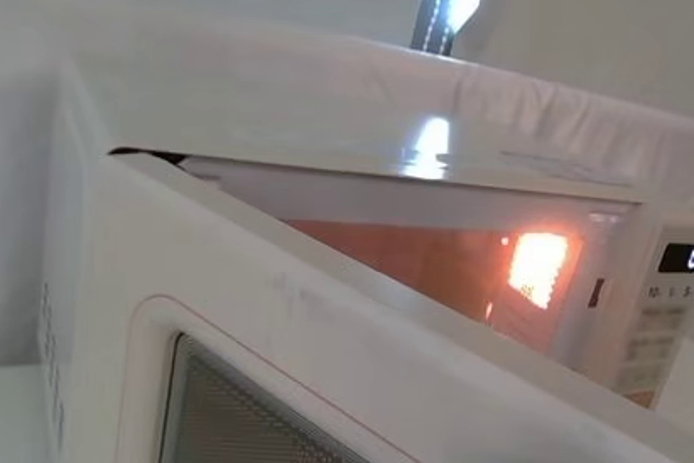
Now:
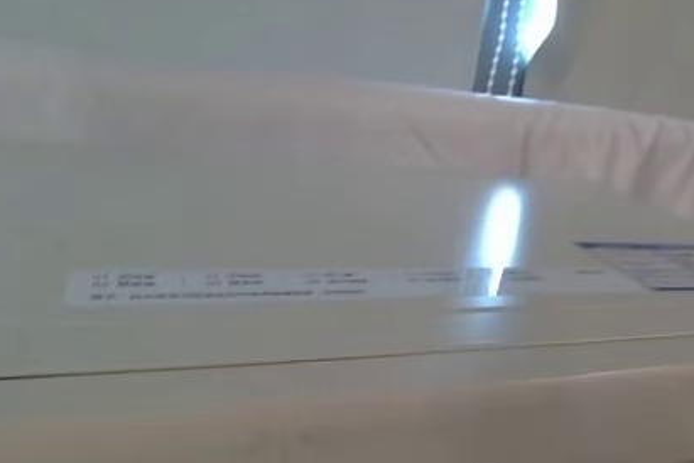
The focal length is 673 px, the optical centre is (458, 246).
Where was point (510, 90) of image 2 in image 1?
[441, 53]
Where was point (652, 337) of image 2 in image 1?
[545, 191]
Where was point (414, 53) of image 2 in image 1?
[363, 16]
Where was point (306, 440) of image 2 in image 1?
[378, 204]
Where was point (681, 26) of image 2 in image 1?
[578, 15]
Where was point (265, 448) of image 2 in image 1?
[360, 204]
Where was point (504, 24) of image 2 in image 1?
[438, 0]
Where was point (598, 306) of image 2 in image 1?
[515, 176]
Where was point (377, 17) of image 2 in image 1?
out of view
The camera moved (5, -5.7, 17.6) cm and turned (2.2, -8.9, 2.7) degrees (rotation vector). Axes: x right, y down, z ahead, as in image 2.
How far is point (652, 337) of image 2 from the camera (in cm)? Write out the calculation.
Match in image 1: (545, 191)
Lens distortion: small
With the camera's turn undone = (545, 191) rotated by (-2.2, 8.9, -2.7) degrees = (652, 209)
Parallax in y = 209 − 337 = -128 px
Pixels from centre = 209 − 246 = -37 px
Depth = (focal length × move down − pixels from centre × move ahead) ÷ parallax = (673 × (-5.7) − (-37) × 17.6) ÷ (-128) = (-3836.1 − (-651.2)) ÷ (-128) = -3184.9 ÷ (-128) = 24.9 cm
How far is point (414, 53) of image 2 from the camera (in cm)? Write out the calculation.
Match in image 1: (363, 16)
Lens distortion: small
With the camera's turn undone = (363, 16) rotated by (-2.2, 8.9, -2.7) degrees = (459, 49)
Parallax in x = 459 − 414 = 45 px
Pixels from centre = 459 − 458 = 1 px
Depth = (focal length × move right − pixels from centre × move ahead) ÷ parallax = (673 × 5 − 1 × 17.6) ÷ 45 = (3365 − 17.6) ÷ 45 = 3347.4 ÷ 45 = 74.4 cm
